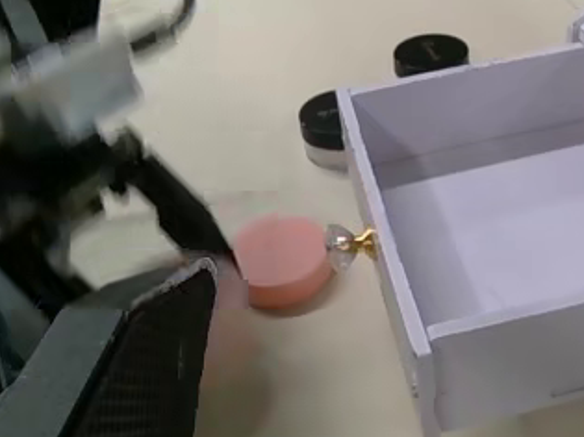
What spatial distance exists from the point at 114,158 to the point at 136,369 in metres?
0.245

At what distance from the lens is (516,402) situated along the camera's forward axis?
218mm

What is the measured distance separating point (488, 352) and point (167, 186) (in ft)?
0.586

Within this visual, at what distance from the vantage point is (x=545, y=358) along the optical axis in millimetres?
206

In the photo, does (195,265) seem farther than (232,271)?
No

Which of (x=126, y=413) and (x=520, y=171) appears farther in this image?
(x=520, y=171)

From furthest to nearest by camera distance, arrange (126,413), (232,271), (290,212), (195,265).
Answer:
1. (290,212)
2. (232,271)
3. (195,265)
4. (126,413)

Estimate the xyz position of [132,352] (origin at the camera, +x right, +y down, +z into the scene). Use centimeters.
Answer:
(-1.6, 1.3, 7.7)

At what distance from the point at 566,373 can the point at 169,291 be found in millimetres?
161

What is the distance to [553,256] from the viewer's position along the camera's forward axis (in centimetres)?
26.2

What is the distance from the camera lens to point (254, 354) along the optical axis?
0.351 m

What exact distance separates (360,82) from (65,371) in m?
0.475

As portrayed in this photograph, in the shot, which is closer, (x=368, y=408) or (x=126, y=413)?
(x=126, y=413)

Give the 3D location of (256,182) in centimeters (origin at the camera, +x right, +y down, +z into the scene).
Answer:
(-2.0, -2.2, 45.5)

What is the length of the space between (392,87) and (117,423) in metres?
0.248

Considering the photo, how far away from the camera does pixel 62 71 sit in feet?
0.904

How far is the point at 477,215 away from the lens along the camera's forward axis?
287 mm

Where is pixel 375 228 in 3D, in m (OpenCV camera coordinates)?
(0.028, 0.003, 0.245)

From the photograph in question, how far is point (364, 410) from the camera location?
0.316m

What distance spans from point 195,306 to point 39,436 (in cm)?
3.3

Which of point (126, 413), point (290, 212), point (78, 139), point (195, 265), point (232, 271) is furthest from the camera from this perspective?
point (290, 212)

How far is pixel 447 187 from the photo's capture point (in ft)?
0.995

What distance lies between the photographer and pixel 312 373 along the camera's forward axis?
13.25 inches
